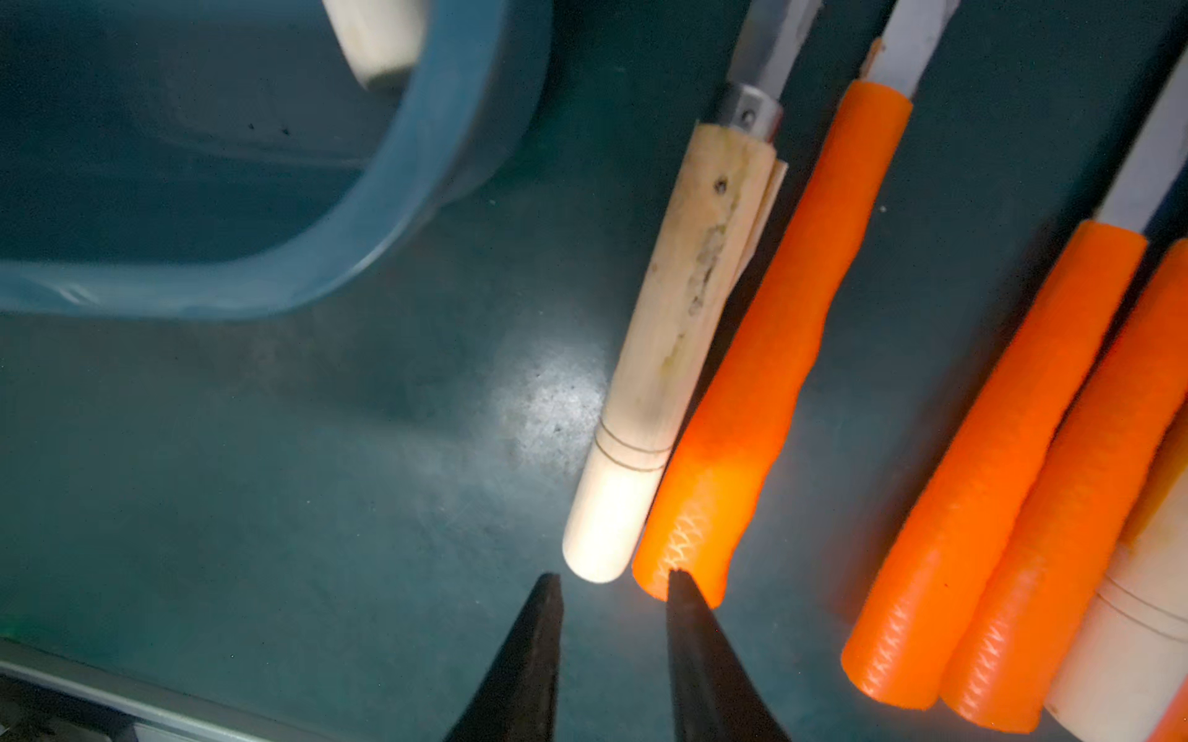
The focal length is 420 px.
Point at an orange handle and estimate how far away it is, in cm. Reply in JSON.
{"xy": [736, 431], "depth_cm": 11.6}
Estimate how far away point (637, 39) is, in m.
0.105
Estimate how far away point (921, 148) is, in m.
0.105
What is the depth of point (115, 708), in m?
0.229
